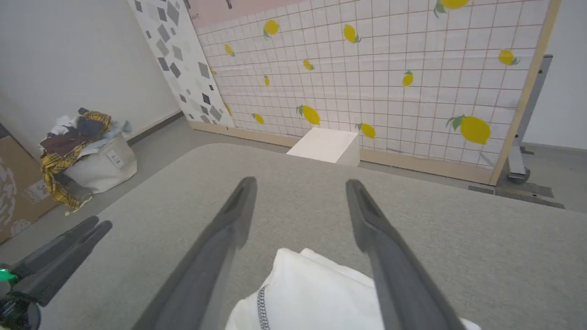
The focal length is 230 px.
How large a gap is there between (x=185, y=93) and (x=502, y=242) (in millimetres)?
1652

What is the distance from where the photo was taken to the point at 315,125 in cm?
103.0

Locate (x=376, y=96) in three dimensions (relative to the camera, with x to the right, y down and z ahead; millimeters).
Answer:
(292, -240, 794)

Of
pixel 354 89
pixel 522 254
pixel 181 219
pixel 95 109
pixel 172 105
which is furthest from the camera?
pixel 172 105

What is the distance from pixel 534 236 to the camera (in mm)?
243

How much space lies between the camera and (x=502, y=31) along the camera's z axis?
0.52 meters

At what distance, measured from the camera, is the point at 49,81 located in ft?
4.48

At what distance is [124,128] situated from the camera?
1361 millimetres

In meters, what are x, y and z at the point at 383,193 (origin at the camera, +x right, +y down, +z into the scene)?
(0.137, 0.042, 0.342)

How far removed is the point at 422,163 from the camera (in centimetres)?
83.7

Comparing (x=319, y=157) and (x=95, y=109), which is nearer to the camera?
(x=319, y=157)

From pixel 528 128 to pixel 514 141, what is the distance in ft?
0.19

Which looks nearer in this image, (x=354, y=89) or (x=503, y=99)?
(x=503, y=99)

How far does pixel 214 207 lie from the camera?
15.43 inches

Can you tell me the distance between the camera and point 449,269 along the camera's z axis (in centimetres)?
23.2

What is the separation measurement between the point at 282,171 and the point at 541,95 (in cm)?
84.9

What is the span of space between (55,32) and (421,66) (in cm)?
205.2

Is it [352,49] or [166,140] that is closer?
[352,49]

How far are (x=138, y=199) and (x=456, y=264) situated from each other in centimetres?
55.6

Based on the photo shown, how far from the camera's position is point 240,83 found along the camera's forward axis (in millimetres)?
1139

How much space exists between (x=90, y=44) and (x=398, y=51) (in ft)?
6.35

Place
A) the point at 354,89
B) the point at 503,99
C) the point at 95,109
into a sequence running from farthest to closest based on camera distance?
the point at 95,109
the point at 354,89
the point at 503,99

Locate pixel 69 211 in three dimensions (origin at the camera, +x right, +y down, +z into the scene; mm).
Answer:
(-1295, 273, 1277)
